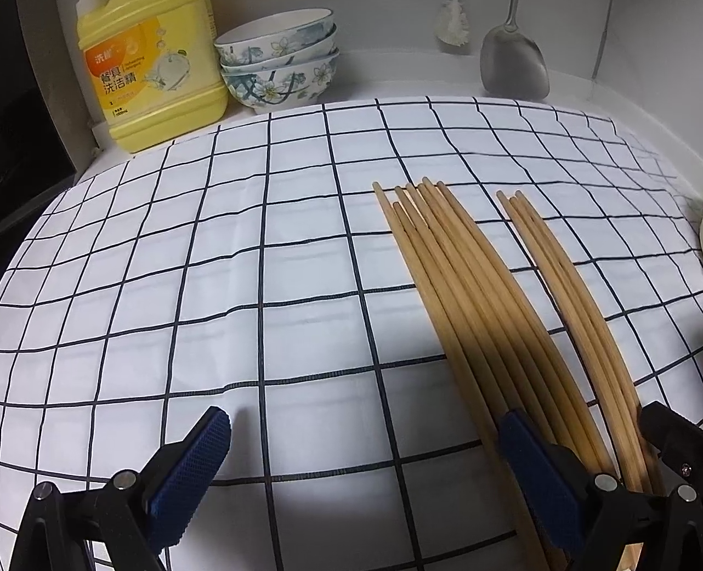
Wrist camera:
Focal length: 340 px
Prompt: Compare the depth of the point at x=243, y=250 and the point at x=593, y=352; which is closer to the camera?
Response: The point at x=593, y=352

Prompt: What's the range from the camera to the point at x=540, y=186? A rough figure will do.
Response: 21 centimeters

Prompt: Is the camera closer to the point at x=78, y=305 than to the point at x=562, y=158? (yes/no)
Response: Yes

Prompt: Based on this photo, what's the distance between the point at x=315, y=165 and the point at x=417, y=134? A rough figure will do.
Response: 9 centimeters

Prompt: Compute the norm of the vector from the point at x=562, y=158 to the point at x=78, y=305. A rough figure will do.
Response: 39 centimeters

